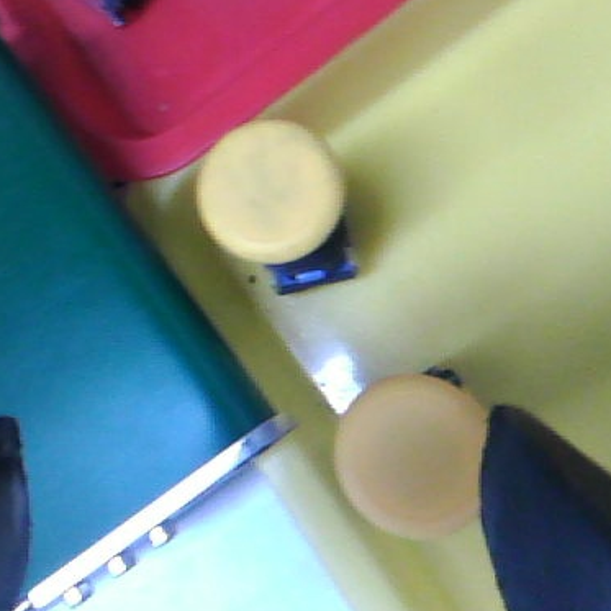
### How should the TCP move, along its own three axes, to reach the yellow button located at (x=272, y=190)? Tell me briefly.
Estimate: 0.002 m to the right, 0.014 m up and 0.101 m forward.

